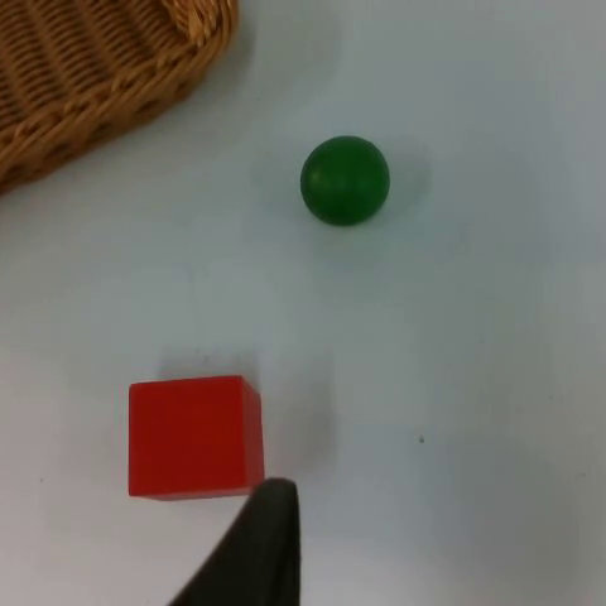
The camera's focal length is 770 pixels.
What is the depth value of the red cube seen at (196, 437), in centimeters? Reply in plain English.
Seen from the camera, the red cube seen at (196, 437) lies at a depth of 32 centimeters.
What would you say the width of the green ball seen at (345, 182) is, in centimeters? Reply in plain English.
Side to side, the width of the green ball seen at (345, 182) is about 4 centimeters.
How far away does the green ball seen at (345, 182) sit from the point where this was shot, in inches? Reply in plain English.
The depth of the green ball seen at (345, 182) is 14 inches.
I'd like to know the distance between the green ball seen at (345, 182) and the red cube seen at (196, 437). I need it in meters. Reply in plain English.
A string stretched from the green ball seen at (345, 182) to the red cube seen at (196, 437) would measure 0.14 meters.
